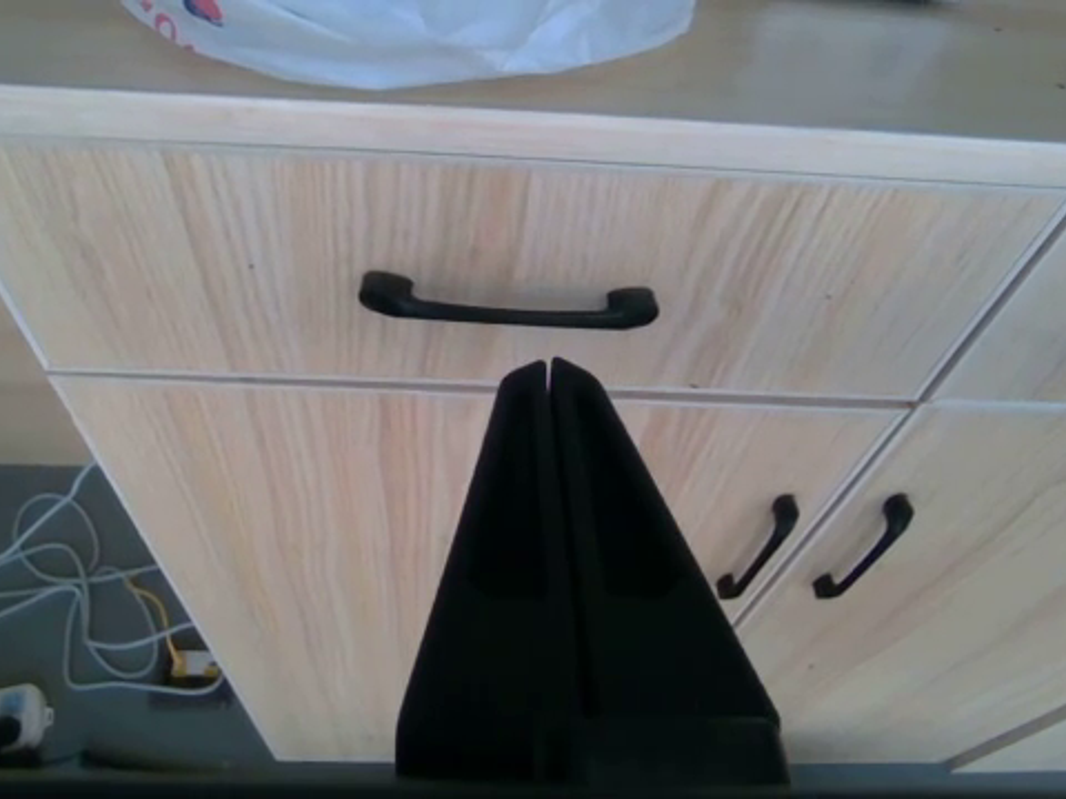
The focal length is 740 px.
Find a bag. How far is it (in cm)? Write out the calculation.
Position in the image: (409, 34)
Edges: (180, 45), (660, 45)
Apparent size = 660 - 180 = 480 px
Real size: about 15.9 cm
Distance = focal length * real size / apparent size = 740 * 15.9 / 480 = 24.5 cm
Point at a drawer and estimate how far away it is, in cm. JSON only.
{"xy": [187, 265], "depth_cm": 26.9}
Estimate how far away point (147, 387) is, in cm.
32.2
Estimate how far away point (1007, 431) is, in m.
0.368
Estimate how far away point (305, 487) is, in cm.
39.0
